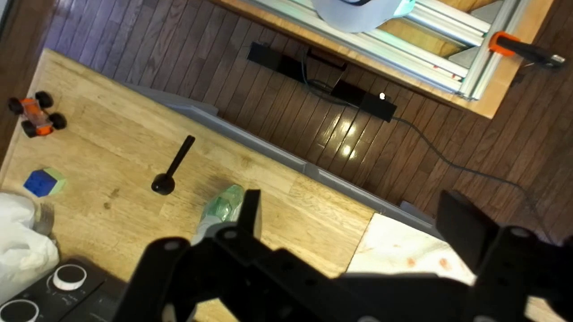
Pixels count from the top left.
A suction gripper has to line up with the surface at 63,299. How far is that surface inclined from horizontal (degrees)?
~74 degrees
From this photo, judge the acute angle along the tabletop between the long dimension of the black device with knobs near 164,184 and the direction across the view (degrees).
~65 degrees
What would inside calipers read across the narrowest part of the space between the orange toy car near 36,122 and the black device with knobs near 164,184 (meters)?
~0.176 m
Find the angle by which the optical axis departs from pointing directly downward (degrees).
~5 degrees
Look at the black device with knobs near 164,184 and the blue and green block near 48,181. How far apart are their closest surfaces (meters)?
~0.158 m
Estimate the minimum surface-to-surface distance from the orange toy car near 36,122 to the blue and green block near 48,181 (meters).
~0.058 m
